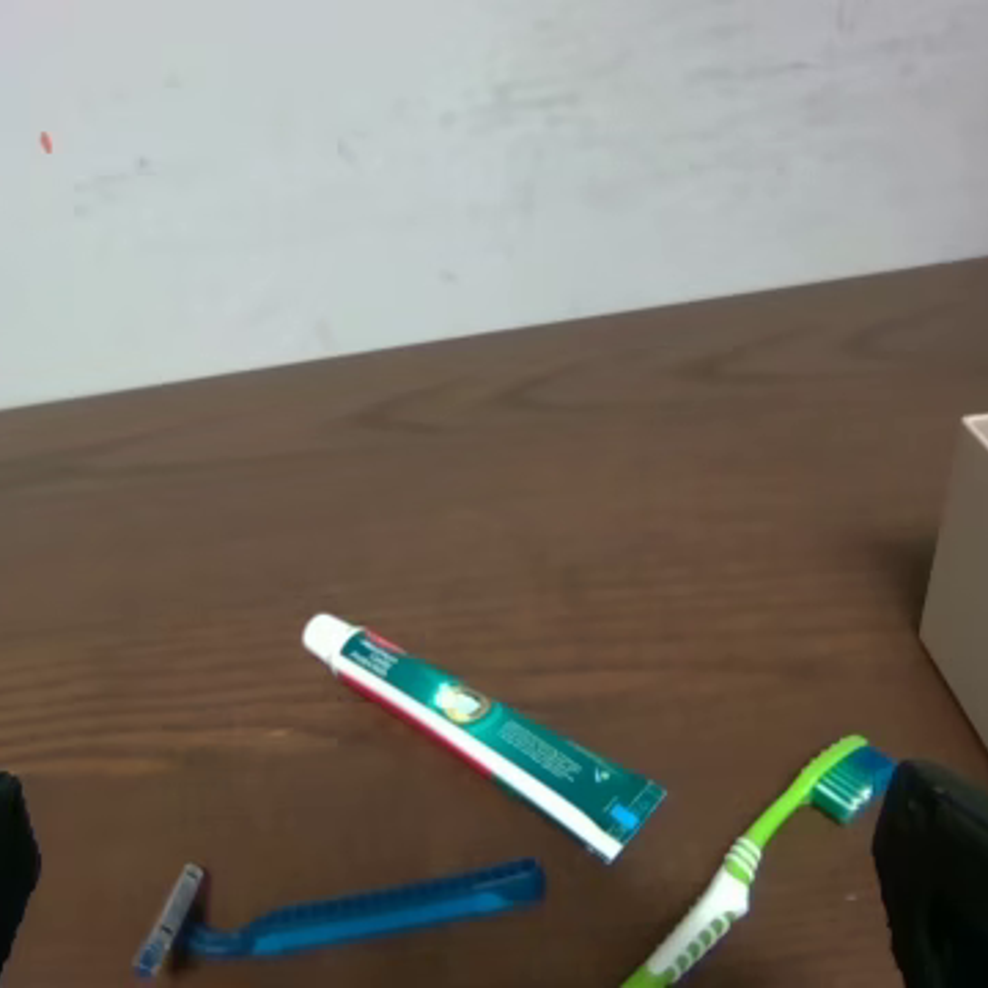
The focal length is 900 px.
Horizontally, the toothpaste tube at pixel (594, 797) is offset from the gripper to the right.
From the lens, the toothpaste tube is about 275 millimetres away.
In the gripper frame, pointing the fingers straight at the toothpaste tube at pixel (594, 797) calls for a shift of 51 millimetres right and 132 millimetres down.
